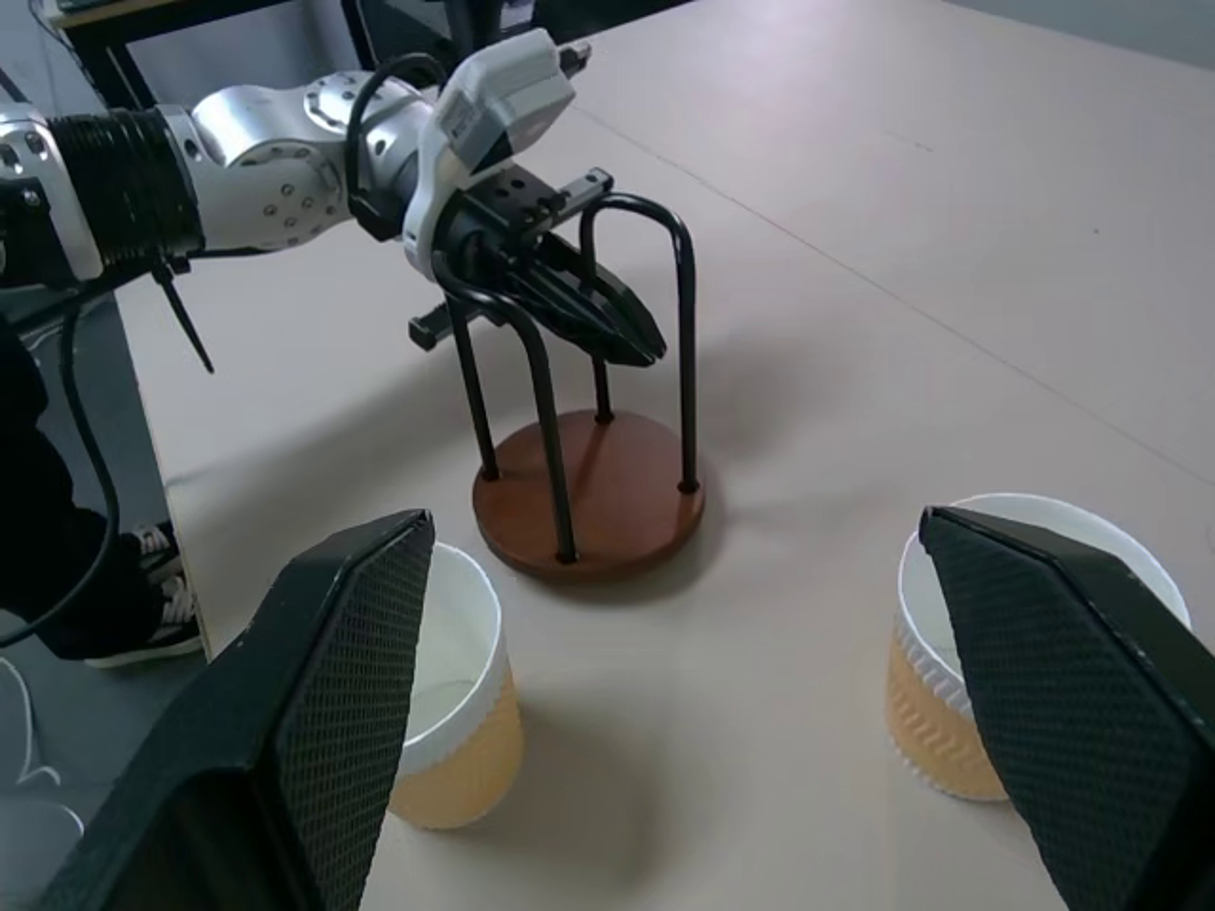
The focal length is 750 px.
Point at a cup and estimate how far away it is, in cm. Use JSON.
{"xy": [462, 758], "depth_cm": 22.9}
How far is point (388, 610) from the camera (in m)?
0.084
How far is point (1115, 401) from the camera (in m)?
0.346
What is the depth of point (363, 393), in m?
0.407
